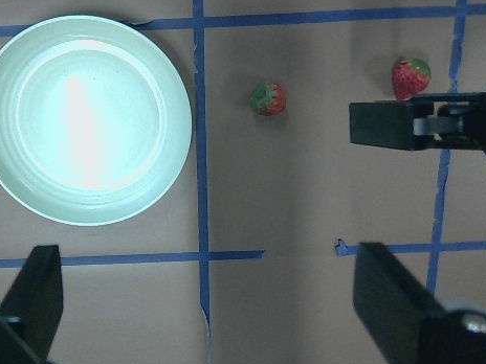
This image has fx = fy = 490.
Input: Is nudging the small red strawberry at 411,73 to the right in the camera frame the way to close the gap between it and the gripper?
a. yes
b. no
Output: b.
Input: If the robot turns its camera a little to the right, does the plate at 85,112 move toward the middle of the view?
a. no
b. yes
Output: a.
